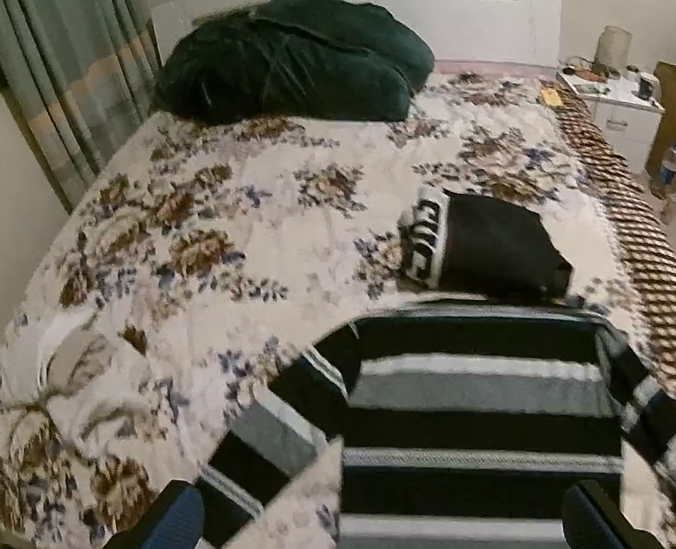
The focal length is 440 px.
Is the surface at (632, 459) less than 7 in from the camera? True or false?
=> False
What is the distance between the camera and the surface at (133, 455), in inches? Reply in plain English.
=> The surface at (133, 455) sits 26.7 in from the camera.
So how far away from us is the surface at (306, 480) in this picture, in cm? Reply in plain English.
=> The camera is separated from the surface at (306, 480) by 47.4 cm.
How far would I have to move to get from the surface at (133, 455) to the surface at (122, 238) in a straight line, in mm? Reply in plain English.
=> The distance from the surface at (133, 455) to the surface at (122, 238) is 641 mm.
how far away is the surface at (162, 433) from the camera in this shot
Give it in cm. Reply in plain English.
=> The distance between the lens and the surface at (162, 433) is 70.4 cm.
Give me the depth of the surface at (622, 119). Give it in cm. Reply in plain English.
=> Relative to the camera, the surface at (622, 119) sits at a depth of 151.6 cm.
